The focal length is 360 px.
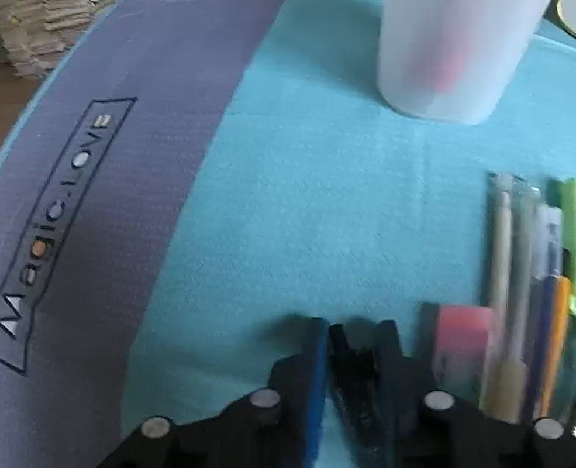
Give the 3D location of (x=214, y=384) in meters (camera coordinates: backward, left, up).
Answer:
(-0.121, 0.029, -0.054)

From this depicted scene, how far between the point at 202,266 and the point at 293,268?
0.037 meters

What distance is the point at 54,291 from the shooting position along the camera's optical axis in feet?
0.473

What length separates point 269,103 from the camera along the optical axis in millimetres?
174

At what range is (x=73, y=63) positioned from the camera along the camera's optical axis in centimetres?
22.2

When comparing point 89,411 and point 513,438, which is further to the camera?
point 89,411

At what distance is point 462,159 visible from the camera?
148mm

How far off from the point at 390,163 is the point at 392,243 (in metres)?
0.038

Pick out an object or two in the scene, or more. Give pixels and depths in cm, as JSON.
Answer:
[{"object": "frosted cup", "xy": [449, 34], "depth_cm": 11.3}, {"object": "pink eraser", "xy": [461, 339], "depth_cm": 10.7}, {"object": "green highlighter", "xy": [575, 233], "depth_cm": 11.6}, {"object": "black pen", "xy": [358, 385], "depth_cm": 10.7}]

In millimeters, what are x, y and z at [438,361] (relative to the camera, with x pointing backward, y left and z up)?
(-106, -49, -43)

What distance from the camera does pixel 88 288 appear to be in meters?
0.143

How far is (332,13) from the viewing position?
0.205m

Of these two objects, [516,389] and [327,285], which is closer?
[516,389]

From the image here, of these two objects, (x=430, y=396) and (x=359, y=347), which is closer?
(x=430, y=396)

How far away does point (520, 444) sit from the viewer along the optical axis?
0.053 metres

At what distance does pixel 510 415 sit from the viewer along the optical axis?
0.091m

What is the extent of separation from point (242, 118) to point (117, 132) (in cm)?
7.5
